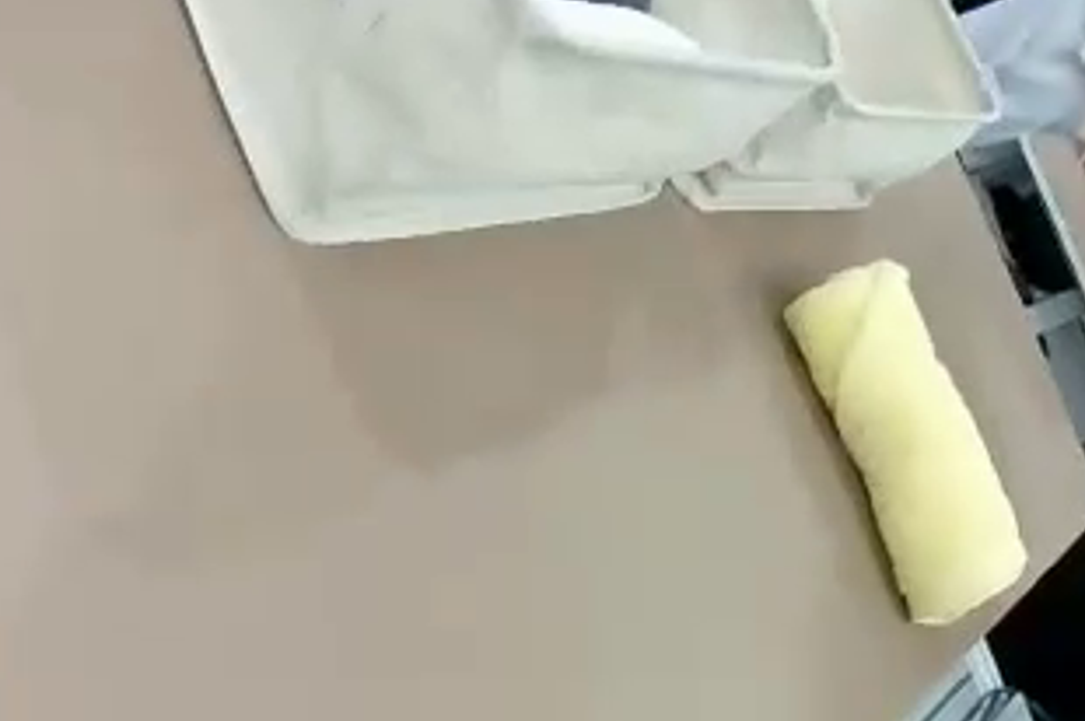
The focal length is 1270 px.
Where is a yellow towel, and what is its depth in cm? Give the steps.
Location: (946, 519)
Opposite edges: (840, 274), (979, 603)
Size in the image = √((979 − 840)² + (603 − 274)²) = 357 px
Physical size ≈ 20.9 cm
Distance = focal length × physical size / size in the image = 1270 × 20.9 / 357 = 74.4 cm
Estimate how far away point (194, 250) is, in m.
0.41
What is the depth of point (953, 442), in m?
0.73
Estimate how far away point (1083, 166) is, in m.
2.19
